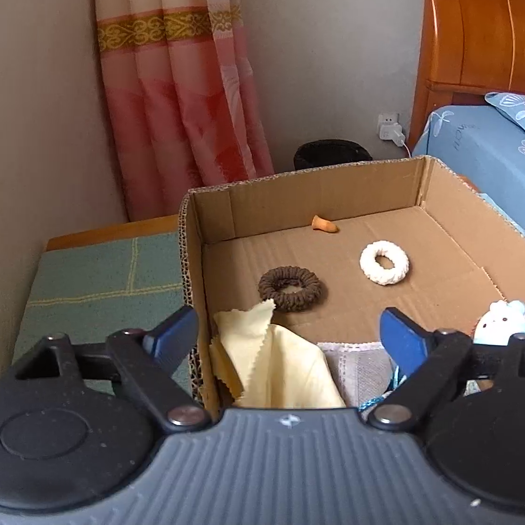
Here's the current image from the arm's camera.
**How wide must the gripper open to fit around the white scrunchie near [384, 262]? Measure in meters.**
approx. 0.043 m

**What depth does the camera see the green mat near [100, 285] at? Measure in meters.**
approx. 0.296 m

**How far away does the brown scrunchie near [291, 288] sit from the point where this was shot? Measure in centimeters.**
approx. 27.0 cm

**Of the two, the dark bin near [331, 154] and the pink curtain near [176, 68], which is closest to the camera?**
the pink curtain

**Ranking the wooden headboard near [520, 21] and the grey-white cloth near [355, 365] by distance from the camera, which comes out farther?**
the wooden headboard

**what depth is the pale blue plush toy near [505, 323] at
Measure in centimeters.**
approx. 19.5 cm

